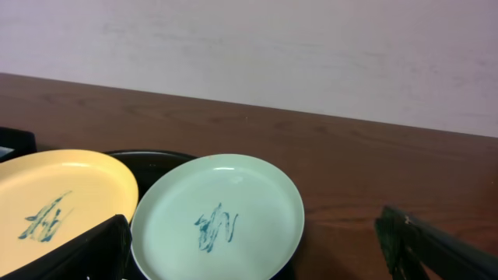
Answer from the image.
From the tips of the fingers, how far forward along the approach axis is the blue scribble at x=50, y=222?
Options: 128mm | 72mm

128mm

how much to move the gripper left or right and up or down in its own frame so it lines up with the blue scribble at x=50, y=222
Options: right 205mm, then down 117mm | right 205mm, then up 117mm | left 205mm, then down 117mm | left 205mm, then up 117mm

left 205mm, then down 117mm

